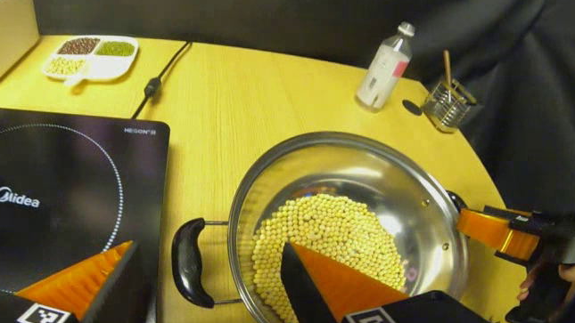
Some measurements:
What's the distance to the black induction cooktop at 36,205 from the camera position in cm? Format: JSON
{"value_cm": 15.9}
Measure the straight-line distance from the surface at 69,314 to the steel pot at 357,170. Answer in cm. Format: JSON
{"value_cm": 29.5}
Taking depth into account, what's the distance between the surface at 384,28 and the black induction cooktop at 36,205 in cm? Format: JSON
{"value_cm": 66.9}
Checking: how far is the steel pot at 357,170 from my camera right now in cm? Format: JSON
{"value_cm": 31.3}
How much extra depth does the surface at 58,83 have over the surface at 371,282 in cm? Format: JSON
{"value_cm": 18.9}
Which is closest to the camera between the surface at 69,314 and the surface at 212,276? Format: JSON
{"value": "surface at 69,314"}
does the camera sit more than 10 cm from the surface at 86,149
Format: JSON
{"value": true}
